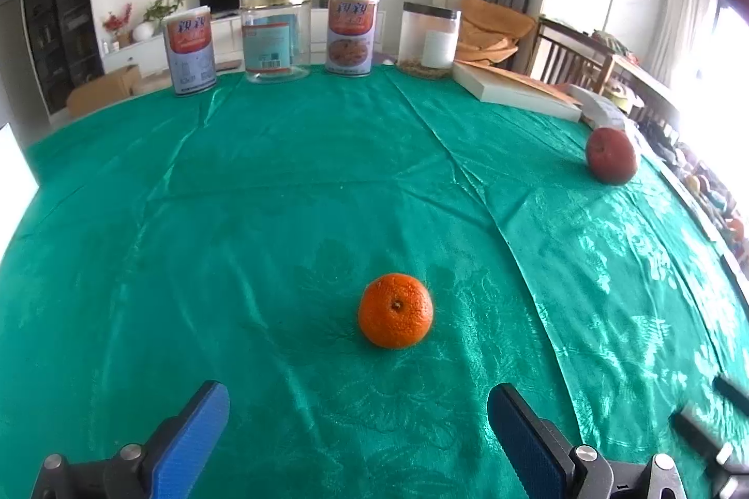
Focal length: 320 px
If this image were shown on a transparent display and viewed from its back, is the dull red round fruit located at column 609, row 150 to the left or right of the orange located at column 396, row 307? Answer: Left
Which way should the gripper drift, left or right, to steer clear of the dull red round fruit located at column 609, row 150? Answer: Left
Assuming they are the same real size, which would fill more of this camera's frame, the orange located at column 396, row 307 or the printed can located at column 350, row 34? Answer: The orange
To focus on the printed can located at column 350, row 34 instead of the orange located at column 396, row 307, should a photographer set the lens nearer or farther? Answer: Farther
